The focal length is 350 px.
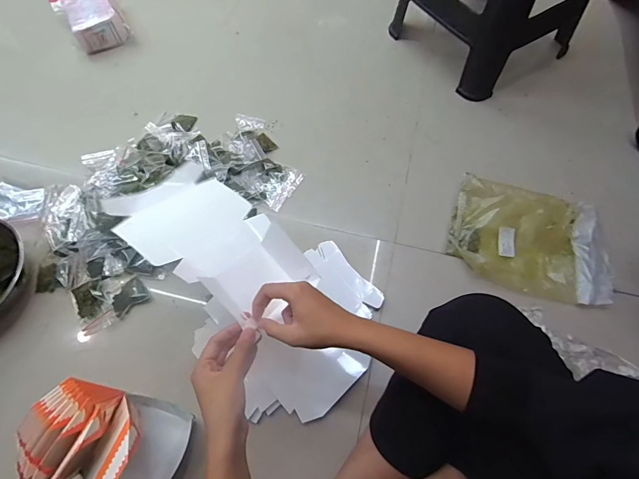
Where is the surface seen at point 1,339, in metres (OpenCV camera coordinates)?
(-0.590, 0.186, 0.658)

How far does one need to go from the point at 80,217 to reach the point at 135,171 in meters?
0.144

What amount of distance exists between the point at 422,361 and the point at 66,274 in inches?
26.62

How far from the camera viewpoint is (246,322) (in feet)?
1.431

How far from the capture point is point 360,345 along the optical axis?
39.3cm

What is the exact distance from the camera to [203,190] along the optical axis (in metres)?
0.567

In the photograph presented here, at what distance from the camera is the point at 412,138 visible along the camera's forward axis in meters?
0.832

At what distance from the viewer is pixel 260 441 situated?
0.564 meters

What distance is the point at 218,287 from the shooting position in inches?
18.12

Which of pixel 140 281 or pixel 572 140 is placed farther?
pixel 572 140

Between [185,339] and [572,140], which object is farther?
[572,140]

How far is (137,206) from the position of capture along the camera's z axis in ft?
1.689

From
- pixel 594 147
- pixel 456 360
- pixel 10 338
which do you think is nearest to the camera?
pixel 456 360

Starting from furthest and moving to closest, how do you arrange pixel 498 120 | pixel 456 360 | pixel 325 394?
pixel 498 120 > pixel 325 394 > pixel 456 360

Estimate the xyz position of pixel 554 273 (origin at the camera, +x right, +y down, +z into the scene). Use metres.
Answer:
(0.444, 0.065, 0.670)

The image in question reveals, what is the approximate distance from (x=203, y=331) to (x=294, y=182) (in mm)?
362

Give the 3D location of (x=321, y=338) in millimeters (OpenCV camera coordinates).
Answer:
(2, 110, 391)

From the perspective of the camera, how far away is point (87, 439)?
1.329 ft

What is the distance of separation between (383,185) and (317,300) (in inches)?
17.79

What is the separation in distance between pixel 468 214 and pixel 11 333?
3.010ft

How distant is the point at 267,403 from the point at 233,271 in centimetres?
23.9

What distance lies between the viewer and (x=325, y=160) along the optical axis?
0.828 metres

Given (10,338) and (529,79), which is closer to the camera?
(10,338)
